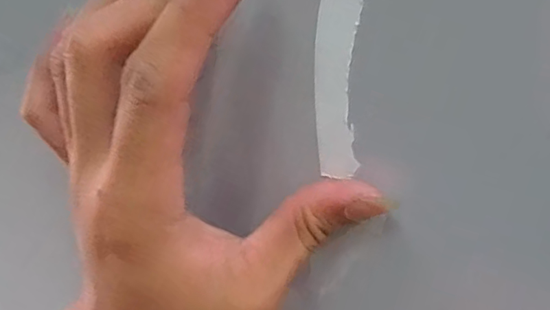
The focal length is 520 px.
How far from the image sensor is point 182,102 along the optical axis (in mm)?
160

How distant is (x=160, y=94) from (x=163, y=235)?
0.155 ft

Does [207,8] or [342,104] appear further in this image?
[342,104]

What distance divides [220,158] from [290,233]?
56 mm

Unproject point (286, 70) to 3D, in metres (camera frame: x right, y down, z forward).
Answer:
(0.004, -0.030, 0.188)

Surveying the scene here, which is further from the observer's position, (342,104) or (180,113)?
(342,104)

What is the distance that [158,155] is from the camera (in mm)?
162

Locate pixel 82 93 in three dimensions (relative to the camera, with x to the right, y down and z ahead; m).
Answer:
(-0.061, -0.019, 0.171)

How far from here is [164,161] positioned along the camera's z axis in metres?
0.16

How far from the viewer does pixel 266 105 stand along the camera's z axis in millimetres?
199

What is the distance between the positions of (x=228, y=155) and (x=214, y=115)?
0.058 ft

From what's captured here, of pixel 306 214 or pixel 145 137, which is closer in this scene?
pixel 145 137

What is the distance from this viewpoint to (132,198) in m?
0.17

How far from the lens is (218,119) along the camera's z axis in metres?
0.22

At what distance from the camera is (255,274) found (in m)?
0.19

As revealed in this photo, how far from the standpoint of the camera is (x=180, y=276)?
0.18 m

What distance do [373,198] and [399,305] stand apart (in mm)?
458

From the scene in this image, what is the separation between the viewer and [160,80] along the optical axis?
0.15m

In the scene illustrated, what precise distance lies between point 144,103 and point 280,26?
55 mm

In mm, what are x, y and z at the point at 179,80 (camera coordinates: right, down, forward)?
(-28, -22, 155)

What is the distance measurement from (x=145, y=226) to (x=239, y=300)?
0.146ft
